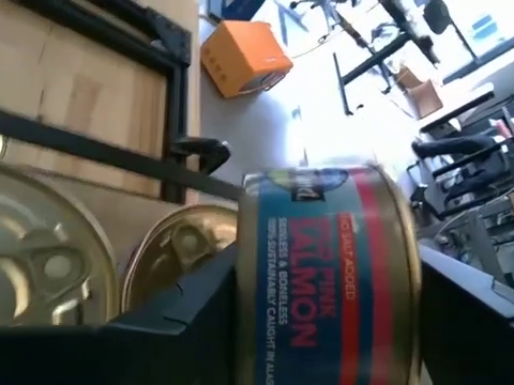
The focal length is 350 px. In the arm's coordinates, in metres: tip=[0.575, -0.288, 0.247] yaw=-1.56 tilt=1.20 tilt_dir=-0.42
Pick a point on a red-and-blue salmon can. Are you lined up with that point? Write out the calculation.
Red-and-blue salmon can: pixel (326, 279)
Spot straight below the gripper: (57, 362)
Error right in the picture ~ -0.019 m (as if seen from straight overhead; perspective puts the point's pixel right of the landing spot)
Error up in the picture ~ -0.020 m (as if seen from straight overhead; perspective puts the point's pixel above the landing spot)
Picture right, in the arm's axes = (cos(yaw), sin(yaw)) = (cos(-1.56), sin(-1.56)) = (0.011, -1.000)
Picture up, in the arm's axes = (-sin(yaw), cos(yaw)) = (1.000, 0.011)
Move = error right * picture right + error up * picture up = -0.019 * (0.011, -1.000) + (-0.020) * (1.000, 0.011) = (-0.020, 0.019) m
New position = tip + move = (0.575, -0.288) + (-0.020, 0.019) = (0.555, -0.269) m
Length of the move = sqrt((-0.020)**2 + 0.019**2) = 0.028 m
Lined up (within 0.02 m)? 0.028 >= 0.02, so no
